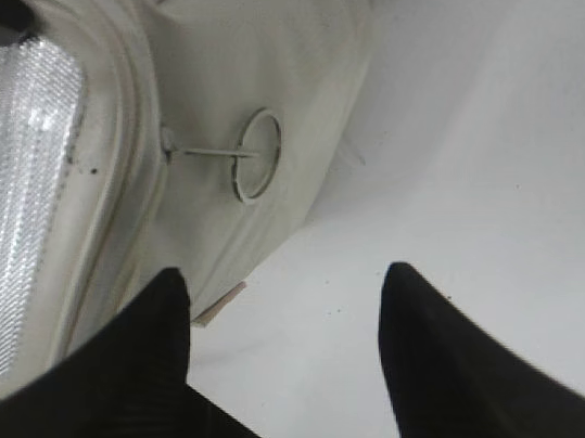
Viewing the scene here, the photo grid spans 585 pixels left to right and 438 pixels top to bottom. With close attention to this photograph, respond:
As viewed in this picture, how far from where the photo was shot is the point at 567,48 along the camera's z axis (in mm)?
201

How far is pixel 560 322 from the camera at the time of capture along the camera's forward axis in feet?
0.746

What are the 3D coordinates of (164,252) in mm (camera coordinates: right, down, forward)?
(-33, 9, 138)

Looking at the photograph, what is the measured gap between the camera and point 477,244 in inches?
9.17

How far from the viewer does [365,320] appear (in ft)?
0.865

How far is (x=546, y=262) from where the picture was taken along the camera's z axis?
22.4 centimetres

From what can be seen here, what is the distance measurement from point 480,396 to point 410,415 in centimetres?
3.2

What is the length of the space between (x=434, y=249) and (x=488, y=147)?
51 mm

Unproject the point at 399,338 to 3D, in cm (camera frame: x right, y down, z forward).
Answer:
(2.1, 2.3, 10.5)

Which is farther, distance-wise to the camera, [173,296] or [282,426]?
[282,426]

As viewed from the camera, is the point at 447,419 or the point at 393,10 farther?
the point at 393,10

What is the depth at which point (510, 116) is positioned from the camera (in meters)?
0.215

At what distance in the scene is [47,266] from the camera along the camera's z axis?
0.123m

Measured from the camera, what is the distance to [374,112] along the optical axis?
23.6 cm

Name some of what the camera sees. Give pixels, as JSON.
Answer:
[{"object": "bag", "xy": [250, 223]}]

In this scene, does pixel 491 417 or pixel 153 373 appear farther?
pixel 153 373

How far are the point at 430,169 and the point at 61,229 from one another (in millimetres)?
161

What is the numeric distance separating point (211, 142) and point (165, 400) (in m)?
0.069
